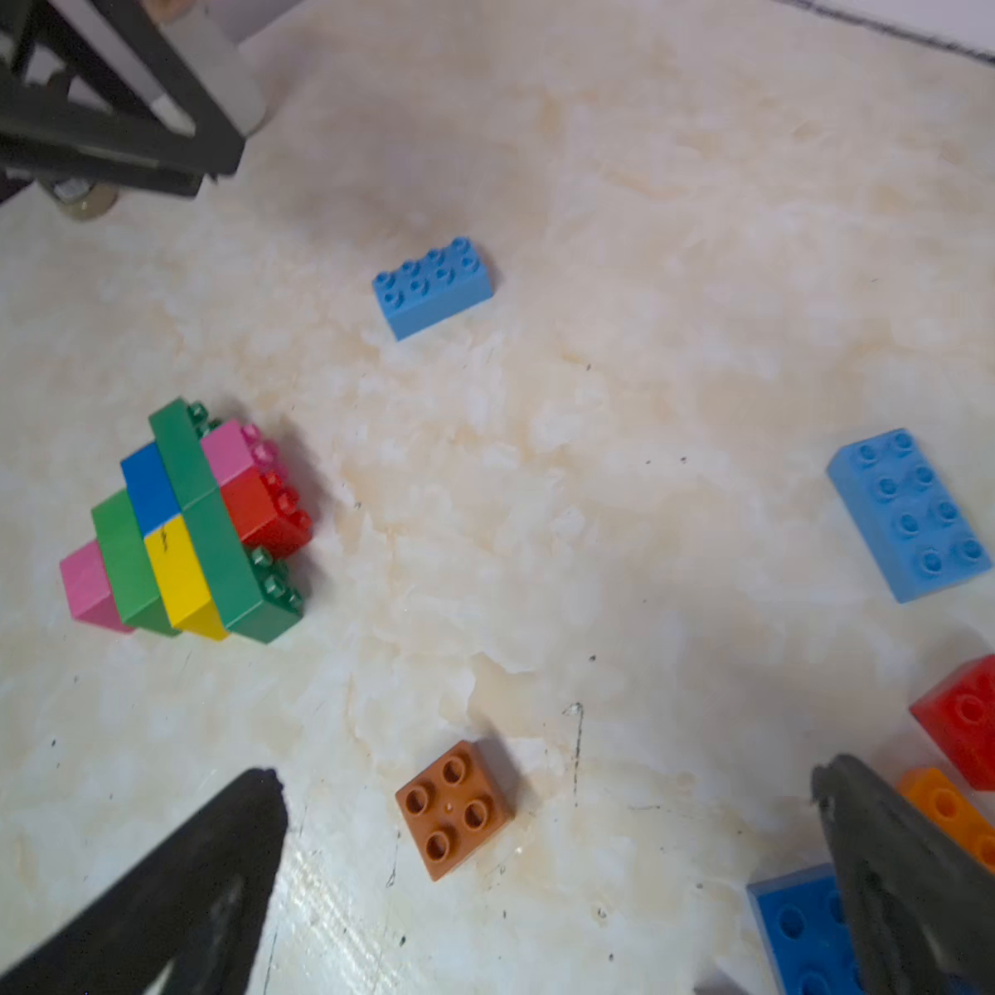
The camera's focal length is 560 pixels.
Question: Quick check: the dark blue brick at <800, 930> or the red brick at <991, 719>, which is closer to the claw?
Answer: The dark blue brick

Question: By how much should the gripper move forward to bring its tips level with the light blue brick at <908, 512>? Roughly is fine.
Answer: 6 in

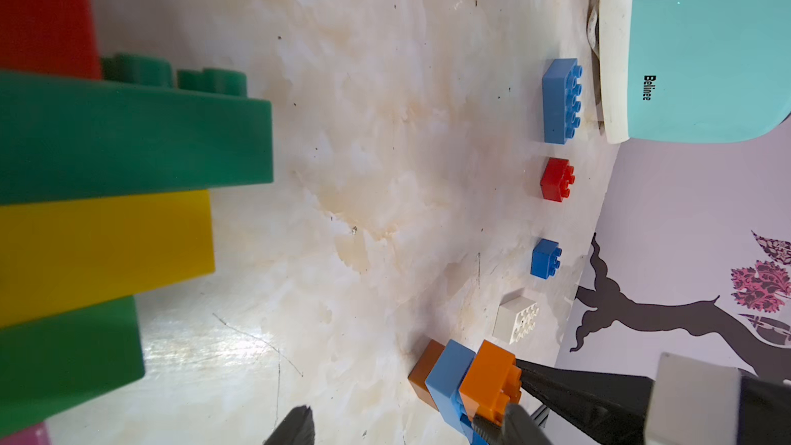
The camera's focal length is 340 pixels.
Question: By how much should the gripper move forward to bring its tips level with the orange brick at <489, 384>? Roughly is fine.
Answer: 3 in

